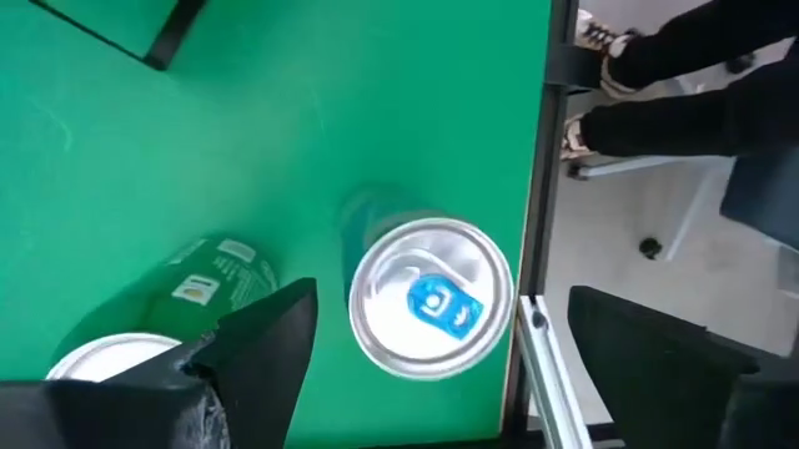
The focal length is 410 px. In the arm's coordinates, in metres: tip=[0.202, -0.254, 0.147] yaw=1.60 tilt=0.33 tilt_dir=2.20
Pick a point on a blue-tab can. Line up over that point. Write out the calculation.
Blue-tab can: pixel (430, 311)
Spot straight below the gripper: (434, 294)
Error right in the picture ≈ -0.001 m
Error up in the picture ≈ -0.004 m
Picture right, in the arm's axes = (cos(yaw), sin(yaw)) = (cos(1.60), sin(1.60)) = (-0.029, 1.000)
Picture up, in the arm's axes = (-sin(yaw), cos(yaw)) = (-1.000, -0.029)
Move = error right · picture right + error up · picture up = -0.001 · (-0.029, 1.000) + (-0.004) · (-1.000, -0.029) = (0.004, -0.001) m
Target = tip + move = (0.202, -0.254) + (0.004, -0.001) = (0.206, -0.255) m
Distance to move = √(0.004² + (-0.001)²) = 0.004 m
Lined up before moving (within 0.02 m)? 0.004 < 0.02, so yes
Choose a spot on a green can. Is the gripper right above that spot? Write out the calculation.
Green can: pixel (200, 281)
Spot straight below the gripper: (434, 294)
Error right in the picture ≈ -0.072 m
Error up in the picture ≈ -0.006 m (measured parallel to the ground, though from here the point appears above the landing spot)
Picture right, in the arm's axes = (cos(yaw), sin(yaw)) = (cos(1.60), sin(1.60)) = (-0.029, 1.000)
Picture up, in the arm's axes = (-sin(yaw), cos(yaw)) = (-1.000, -0.029)
Move = error right · picture right + error up · picture up = -0.072 · (-0.029, 1.000) + (-0.006) · (-1.000, -0.029) = (0.008, -0.072) m
Target = tip + move = (0.202, -0.254) + (0.008, -0.072) = (0.210, -0.326) m
Distance to move = √(0.008² + (-0.072)²) = 0.072 m
Lined up (within 0.02 m)? 0.072 ≥ 0.02, so no
